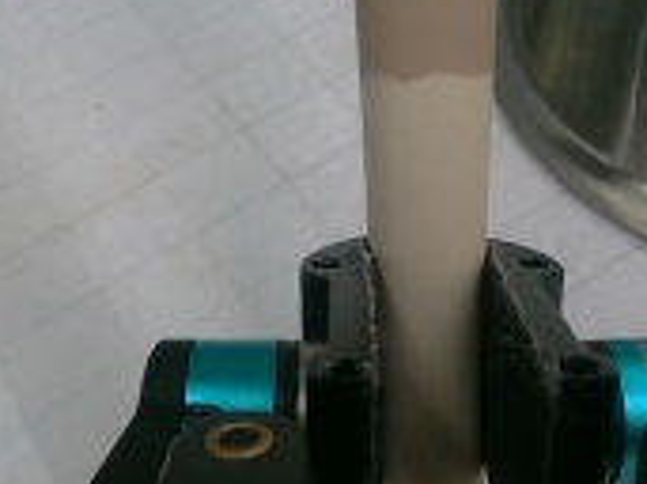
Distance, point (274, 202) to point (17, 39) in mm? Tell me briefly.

About 95 mm apart.

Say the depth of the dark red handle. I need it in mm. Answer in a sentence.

I can't answer that: there isn't a dark red handle in the photo.

